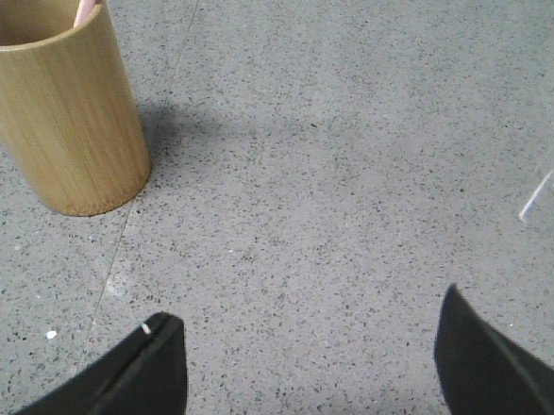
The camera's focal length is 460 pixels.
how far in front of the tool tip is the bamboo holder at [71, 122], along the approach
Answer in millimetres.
155 mm.
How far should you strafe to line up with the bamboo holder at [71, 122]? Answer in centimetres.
Around 13 cm left.
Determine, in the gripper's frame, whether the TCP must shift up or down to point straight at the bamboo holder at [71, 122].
You'd move up.
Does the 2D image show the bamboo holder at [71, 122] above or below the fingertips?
In the 2D image, the bamboo holder at [71, 122] is above the fingertips.
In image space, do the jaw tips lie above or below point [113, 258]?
The jaw tips appear below point [113, 258] in the image.
